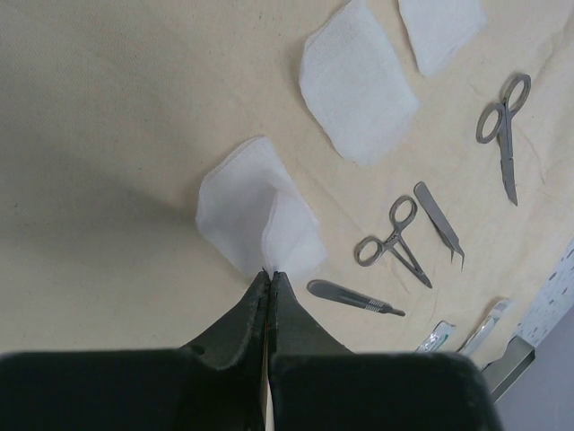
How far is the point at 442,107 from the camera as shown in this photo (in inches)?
8.13

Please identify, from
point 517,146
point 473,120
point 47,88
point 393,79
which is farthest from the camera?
point 517,146

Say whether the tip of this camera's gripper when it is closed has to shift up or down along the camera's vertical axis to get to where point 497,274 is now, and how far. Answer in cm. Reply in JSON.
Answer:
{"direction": "down", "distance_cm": 3.8}

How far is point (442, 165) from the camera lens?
9.26 inches

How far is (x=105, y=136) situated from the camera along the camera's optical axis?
123mm

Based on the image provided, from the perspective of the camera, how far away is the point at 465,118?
0.22m

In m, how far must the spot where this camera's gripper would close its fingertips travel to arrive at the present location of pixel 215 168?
0.05

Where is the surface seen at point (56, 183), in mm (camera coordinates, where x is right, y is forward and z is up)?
(-84, 122, 12)

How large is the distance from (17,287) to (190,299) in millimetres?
72

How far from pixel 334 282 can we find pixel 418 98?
12.5cm

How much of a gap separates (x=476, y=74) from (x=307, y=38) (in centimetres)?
12.4

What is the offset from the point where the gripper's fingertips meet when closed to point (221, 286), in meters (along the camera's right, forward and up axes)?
(-0.029, 0.038, -0.012)

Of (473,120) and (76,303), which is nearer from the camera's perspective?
(76,303)

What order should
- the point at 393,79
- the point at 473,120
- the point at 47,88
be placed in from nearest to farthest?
1. the point at 47,88
2. the point at 393,79
3. the point at 473,120

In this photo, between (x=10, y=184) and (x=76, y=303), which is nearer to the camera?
(x=10, y=184)

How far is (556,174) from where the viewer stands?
0.34 metres

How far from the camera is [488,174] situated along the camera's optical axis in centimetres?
27.3

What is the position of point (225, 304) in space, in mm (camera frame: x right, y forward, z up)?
(-37, 194, -48)

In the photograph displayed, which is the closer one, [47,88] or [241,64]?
[47,88]

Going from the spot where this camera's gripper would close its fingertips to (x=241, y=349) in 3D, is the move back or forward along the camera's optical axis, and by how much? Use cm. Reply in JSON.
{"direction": "back", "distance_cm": 7.6}

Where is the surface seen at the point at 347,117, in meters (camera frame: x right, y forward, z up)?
(0.026, 0.168, 0.049)

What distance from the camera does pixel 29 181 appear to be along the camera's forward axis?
0.12 metres

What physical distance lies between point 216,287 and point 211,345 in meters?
0.11

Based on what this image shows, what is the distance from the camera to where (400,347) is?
1.146 feet

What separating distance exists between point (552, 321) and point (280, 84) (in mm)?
803

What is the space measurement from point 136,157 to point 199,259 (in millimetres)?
59

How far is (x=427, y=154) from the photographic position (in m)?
0.22
